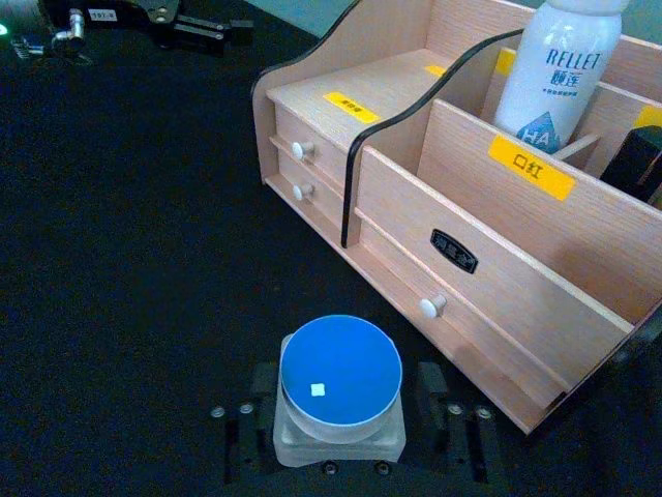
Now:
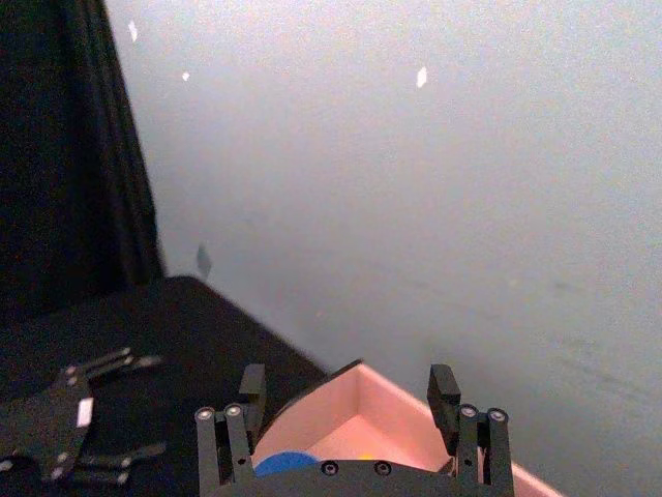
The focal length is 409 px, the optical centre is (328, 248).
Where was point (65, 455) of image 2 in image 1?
[165, 9]
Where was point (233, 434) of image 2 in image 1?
on the gripper
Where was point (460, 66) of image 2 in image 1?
out of view
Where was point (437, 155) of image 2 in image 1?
out of view
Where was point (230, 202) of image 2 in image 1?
out of view
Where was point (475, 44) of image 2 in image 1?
out of view
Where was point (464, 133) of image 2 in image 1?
out of view
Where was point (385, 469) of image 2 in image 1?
on the gripper
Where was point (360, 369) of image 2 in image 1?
out of view
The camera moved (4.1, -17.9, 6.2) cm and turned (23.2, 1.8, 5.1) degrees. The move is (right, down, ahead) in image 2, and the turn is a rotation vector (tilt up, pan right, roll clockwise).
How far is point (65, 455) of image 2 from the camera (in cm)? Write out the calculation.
Match in image 1: (165, 9)
Lens distortion: small
Corrected for the turn = (165, 9) rotated by (-23.2, -1.8, -5.1) degrees = (160, 209)
Shift in y = 209 - 455 = -246 px
Pixels from centre = 209 - 248 = -39 px
Depth = (focal length * move down - pixels from centre * move ahead) / shift = (409 * (-17.9) - (-39) * 6.2) / (-246) = (-7321.1 - (-241.8)) / (-246) = -7079.3 / (-246) = 28.8 cm
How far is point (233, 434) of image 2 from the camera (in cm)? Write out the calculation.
Match in image 1: it moves with the camera, so can't triangulate
Depth by eye ≈ 12.6 cm
